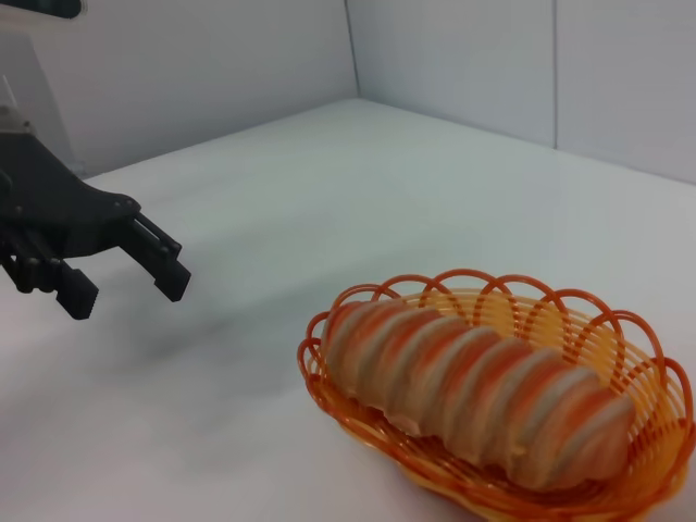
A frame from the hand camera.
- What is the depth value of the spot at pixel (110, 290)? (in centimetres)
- Around 53.2cm.
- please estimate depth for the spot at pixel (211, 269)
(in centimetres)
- Around 53.8cm.
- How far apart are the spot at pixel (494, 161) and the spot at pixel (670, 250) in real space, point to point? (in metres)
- Around 0.233m.
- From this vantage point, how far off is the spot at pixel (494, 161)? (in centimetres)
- Around 65.2cm.
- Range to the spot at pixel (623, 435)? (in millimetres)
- Around 266mm.
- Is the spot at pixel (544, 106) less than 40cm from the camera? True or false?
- False.
